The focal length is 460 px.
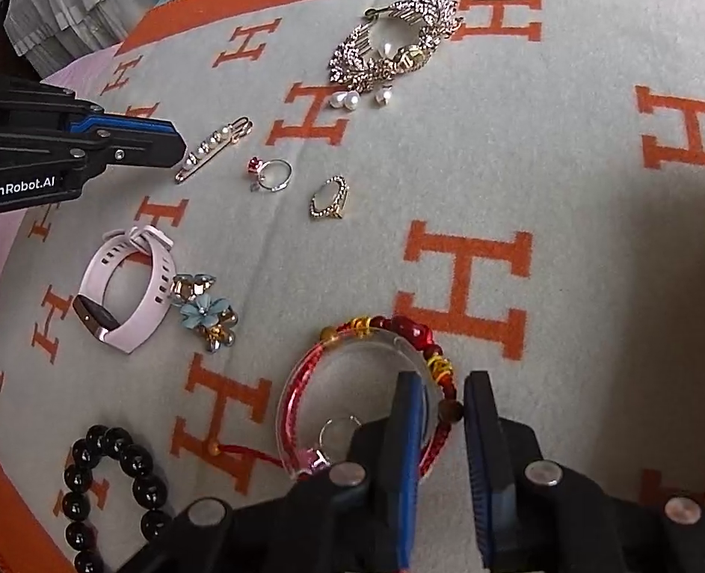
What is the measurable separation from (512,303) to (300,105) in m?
0.151

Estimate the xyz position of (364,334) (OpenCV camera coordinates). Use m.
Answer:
(0.004, 0.016, 0.154)

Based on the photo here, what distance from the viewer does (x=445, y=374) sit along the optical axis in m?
0.133

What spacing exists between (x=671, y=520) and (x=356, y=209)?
0.500 ft

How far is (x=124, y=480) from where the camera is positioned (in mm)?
183

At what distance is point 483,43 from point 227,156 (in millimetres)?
142

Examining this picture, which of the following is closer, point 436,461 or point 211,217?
point 436,461

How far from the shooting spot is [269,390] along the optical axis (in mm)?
166

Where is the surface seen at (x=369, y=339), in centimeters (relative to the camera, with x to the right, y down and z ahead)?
(0.6, 1.8, 15.5)

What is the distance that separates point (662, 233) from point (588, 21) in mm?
122

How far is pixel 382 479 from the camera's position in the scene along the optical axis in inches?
3.15

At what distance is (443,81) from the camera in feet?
0.623

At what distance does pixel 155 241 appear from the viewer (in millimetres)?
207

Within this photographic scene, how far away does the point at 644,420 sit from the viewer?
110mm

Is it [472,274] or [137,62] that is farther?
[137,62]

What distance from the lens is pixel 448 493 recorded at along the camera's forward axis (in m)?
0.127

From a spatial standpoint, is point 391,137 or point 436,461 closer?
point 436,461

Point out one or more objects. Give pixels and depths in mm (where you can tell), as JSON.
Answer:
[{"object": "orange-and-grey blanket", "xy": [590, 200], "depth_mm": 141}, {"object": "pin", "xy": [216, 145], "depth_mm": 239}, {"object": "black bead bracelet", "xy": [111, 491]}, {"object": "red beaded bracelet", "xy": [398, 325]}, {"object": "pink watch", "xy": [130, 286], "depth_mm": 226}]
